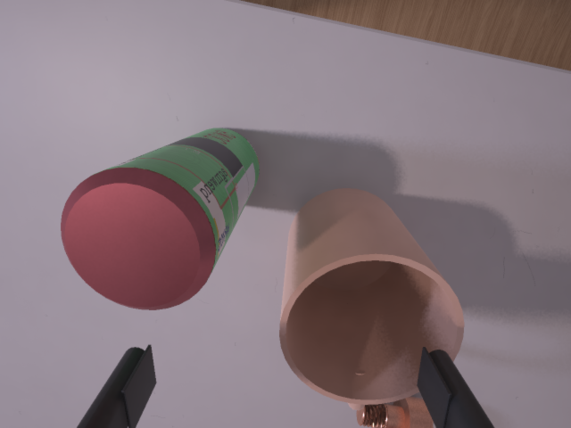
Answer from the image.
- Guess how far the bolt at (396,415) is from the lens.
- 10.9 in
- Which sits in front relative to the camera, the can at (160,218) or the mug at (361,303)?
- the can
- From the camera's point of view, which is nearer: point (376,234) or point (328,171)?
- point (376,234)
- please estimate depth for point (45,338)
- 11.7 in
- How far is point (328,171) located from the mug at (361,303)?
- 3.8 in
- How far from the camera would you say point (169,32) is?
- 8.3 in
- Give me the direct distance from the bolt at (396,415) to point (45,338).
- 12.0 in
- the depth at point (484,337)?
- 10.9 in
